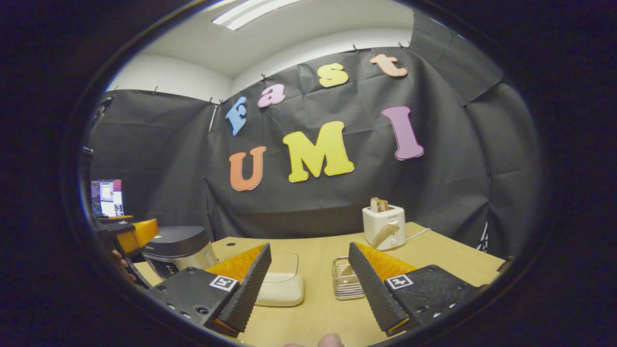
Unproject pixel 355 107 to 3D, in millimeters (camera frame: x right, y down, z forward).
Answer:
(262, -492, 740)

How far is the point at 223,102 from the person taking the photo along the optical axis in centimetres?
120.5

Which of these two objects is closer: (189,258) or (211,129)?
(189,258)

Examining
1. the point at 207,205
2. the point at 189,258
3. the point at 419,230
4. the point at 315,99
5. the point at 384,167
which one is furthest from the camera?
the point at 207,205

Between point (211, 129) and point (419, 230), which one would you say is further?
point (211, 129)

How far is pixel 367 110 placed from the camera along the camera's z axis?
71.3 centimetres

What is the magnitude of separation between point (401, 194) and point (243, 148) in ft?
3.40

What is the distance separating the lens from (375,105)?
2.269ft

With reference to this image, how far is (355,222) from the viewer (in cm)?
74.8

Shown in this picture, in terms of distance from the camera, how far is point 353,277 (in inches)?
10.36

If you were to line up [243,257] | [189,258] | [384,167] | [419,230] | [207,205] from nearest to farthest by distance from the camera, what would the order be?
[243,257] < [189,258] < [419,230] < [384,167] < [207,205]

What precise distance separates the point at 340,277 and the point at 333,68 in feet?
4.12

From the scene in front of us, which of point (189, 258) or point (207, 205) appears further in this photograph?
point (207, 205)

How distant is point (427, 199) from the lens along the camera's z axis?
0.61 m

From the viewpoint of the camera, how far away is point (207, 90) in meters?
1.43

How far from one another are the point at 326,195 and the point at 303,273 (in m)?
0.46

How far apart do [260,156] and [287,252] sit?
67.1 centimetres

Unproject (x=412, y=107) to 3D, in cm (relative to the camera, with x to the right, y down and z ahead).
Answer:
(55.1, -47.7, 59.8)

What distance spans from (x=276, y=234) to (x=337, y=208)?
409 mm

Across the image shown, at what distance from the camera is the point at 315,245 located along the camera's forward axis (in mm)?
702

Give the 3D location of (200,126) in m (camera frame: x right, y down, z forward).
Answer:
(-0.983, -0.632, 1.124)

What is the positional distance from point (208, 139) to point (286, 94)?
0.84 metres

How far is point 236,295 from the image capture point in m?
0.06
